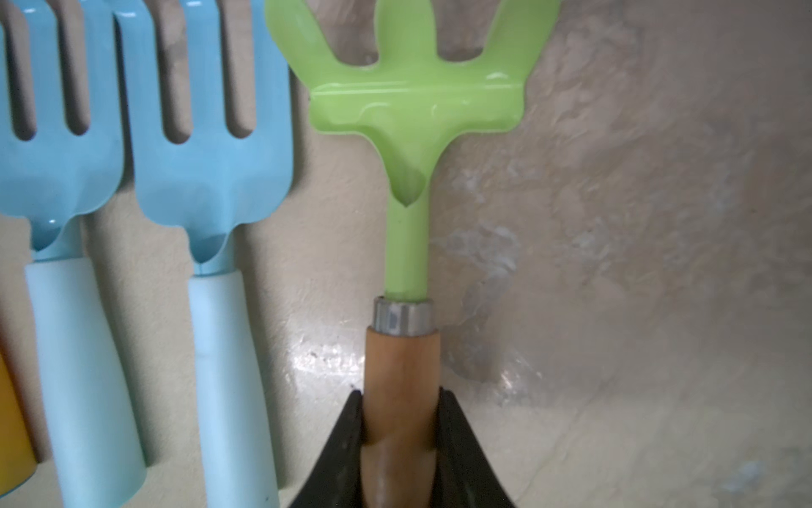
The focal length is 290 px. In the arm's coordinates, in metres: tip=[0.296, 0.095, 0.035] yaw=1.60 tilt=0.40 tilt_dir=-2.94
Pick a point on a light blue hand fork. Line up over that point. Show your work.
Light blue hand fork: pixel (215, 182)
Spot straight below the gripper: (403, 414)
Error right in the image ≈ -0.075 m
Error up in the image ≈ 0.074 m
Image right, in the arm's axes = (cos(yaw), sin(yaw)) = (cos(1.60), sin(1.60)) = (-0.029, 1.000)
Image up, in the arm's axes = (-sin(yaw), cos(yaw)) = (-1.000, -0.029)
Move = error right × image right + error up × image up = -0.075 × (-0.029, 1.000) + 0.074 × (-1.000, -0.029) = (-0.072, -0.077) m
Goal = tip + move = (0.296, 0.095) + (-0.072, -0.077) = (0.224, 0.018) m
Length of the move = √((-0.072)² + (-0.077)²) = 0.105 m
Already lined up (within 0.02 m)? 0.105 ≥ 0.02, so no
